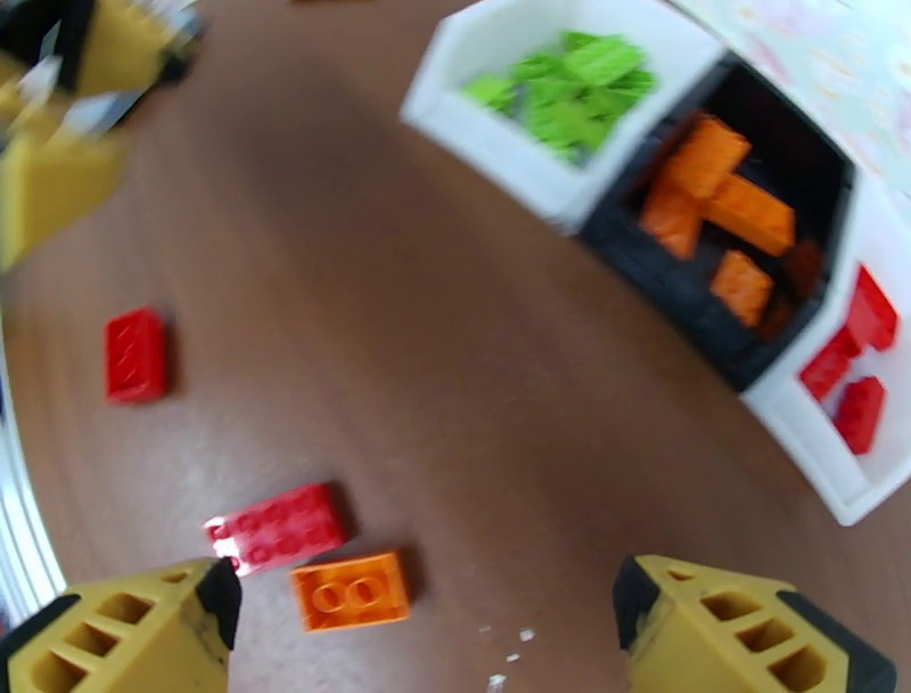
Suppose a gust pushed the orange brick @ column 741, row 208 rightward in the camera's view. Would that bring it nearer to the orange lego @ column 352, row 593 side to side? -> no
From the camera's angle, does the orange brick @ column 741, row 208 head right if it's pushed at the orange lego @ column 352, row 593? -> no
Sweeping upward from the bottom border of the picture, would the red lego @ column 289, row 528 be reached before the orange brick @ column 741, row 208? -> yes
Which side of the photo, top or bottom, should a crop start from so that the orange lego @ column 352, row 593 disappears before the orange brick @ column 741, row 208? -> bottom
